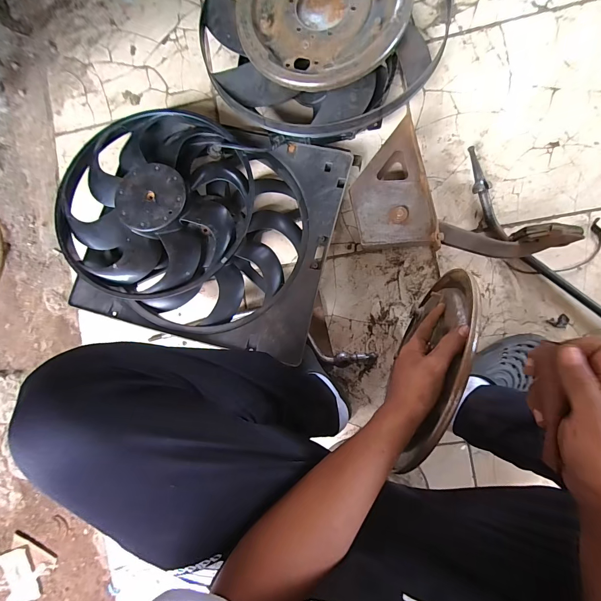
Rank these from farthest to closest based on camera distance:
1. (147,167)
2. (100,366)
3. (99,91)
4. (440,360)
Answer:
(99,91)
(147,167)
(440,360)
(100,366)

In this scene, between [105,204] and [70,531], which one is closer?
[105,204]

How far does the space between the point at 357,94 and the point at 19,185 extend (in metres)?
0.718

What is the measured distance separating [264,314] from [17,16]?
0.799 m

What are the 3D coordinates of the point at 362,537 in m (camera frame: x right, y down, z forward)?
(0.063, 0.238, 0.315)

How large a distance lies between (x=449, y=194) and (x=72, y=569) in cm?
111.2

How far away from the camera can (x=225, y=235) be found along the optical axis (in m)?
0.587

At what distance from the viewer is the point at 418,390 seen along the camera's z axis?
13.31 inches

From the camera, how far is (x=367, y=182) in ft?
1.901

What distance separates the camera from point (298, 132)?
561 millimetres

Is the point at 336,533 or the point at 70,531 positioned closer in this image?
the point at 336,533

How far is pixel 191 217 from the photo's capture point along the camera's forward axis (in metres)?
0.579

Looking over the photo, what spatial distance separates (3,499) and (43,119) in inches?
32.60

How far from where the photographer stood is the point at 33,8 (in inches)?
25.43

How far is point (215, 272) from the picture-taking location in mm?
556

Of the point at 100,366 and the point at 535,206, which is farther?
the point at 535,206

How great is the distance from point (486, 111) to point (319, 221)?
0.393 metres

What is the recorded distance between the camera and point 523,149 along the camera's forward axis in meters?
0.603

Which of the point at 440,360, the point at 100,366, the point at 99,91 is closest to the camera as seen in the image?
the point at 100,366

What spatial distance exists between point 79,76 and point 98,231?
371mm

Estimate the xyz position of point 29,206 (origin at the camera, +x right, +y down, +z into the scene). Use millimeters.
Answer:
(-585, -203, 676)

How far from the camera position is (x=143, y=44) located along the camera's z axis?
650 mm

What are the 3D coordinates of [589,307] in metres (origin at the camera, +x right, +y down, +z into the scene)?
(0.532, 0.012, 0.576)
